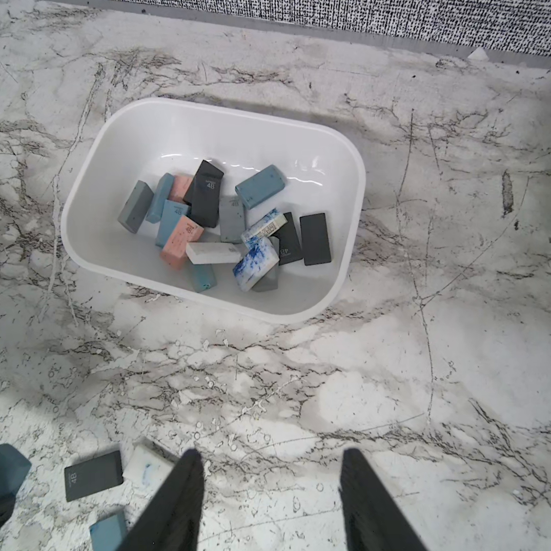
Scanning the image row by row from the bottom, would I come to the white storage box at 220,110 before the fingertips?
no
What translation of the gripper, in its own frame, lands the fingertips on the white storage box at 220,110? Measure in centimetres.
5.1 cm to the left, 7.4 cm up, 28.1 cm forward
